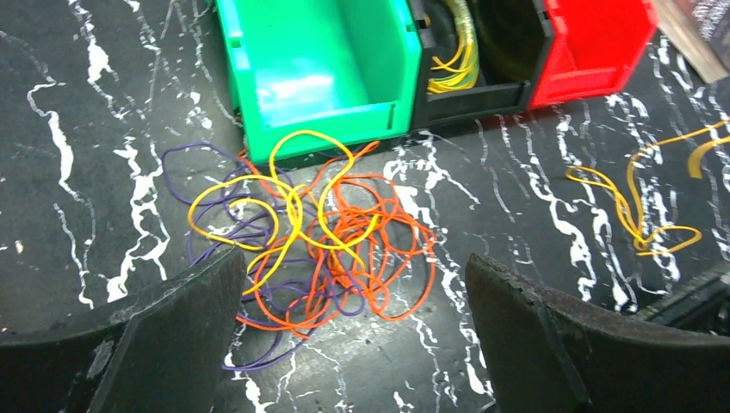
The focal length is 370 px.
Find the distance between the surface at <182, 361> and the camera. Tell me briefly. The depth is 9.7 centimeters.
Give me the depth of the surface at <532, 337>. Tell me briefly. Roughly 9.1 centimeters.
hey which is further back, the surface at <58, 256> or the surface at <628, 307>
Tell me briefly. The surface at <628, 307> lies farther out.
